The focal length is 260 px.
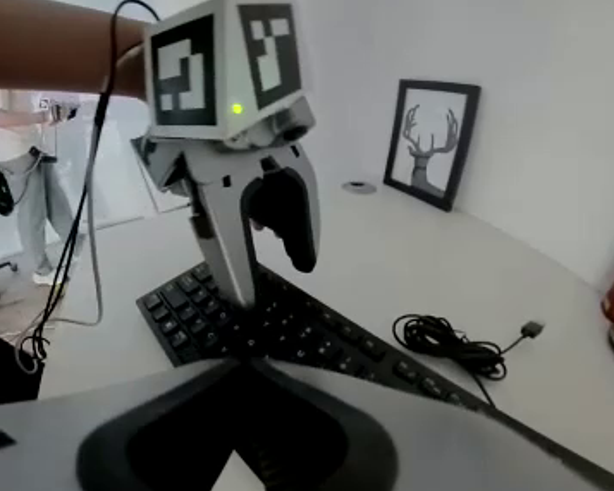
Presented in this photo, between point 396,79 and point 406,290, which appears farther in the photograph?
point 396,79

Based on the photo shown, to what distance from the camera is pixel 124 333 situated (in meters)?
0.206

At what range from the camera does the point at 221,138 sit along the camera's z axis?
0.100 metres

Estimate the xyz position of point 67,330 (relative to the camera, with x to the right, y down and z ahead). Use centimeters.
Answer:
(-24.4, 9.5, 19.3)

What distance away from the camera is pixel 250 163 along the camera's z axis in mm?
161

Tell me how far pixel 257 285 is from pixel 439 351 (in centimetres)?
16.0

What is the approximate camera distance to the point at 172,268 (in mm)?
296

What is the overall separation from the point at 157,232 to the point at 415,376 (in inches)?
15.41

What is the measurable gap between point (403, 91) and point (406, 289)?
0.390 metres

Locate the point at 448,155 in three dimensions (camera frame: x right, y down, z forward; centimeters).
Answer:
(24.6, -15.0, 42.2)

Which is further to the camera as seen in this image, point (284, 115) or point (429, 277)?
point (429, 277)

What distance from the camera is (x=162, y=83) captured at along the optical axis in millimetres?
98

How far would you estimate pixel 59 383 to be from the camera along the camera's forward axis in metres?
0.146

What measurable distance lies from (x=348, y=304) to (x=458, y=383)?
122 millimetres

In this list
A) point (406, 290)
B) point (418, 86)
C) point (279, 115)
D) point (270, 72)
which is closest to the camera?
point (270, 72)

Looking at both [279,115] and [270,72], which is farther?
[279,115]

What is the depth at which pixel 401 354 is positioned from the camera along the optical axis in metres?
0.190

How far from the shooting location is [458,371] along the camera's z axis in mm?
201

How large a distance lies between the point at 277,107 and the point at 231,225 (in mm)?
76

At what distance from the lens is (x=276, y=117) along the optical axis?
0.494 feet

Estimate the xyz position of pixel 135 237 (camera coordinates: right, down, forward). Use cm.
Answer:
(-27.3, -1.1, 35.6)

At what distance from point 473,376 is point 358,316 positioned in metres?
0.115

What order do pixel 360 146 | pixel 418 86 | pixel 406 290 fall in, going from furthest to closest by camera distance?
pixel 360 146 > pixel 418 86 > pixel 406 290
